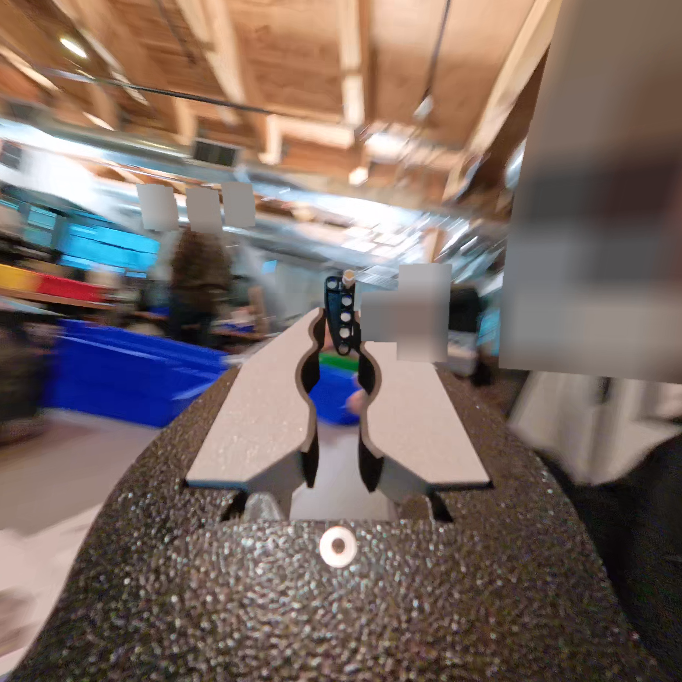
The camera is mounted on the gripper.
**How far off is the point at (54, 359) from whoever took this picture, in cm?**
Approximately 33.0 cm.

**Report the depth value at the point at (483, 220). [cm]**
Approximately 324.9 cm.

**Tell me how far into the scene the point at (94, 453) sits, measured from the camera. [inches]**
Approximately 12.8 in.

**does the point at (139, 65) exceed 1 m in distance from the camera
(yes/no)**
Yes.

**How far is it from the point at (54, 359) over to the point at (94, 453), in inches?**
Approximately 4.5 in.

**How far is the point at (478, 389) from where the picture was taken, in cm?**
Approximately 23.0 cm.

